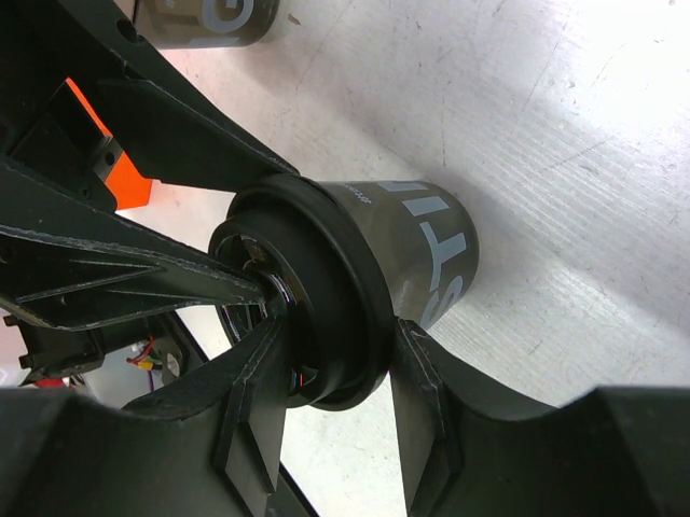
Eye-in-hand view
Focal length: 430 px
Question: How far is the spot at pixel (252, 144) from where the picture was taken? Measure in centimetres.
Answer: Approx. 16.0 centimeters

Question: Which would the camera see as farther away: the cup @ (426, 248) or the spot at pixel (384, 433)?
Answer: The spot at pixel (384, 433)

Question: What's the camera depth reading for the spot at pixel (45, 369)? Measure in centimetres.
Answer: Approx. 43.2 centimeters

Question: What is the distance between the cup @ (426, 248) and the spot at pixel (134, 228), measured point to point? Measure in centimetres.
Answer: Approx. 9.9 centimeters

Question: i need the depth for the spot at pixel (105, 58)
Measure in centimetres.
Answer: Approx. 13.8 centimeters

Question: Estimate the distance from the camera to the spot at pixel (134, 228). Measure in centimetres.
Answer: Approx. 12.5 centimeters

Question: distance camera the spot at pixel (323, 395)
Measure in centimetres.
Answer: Approx. 13.5 centimeters

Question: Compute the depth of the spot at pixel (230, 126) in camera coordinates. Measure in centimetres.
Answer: Approx. 15.7 centimeters

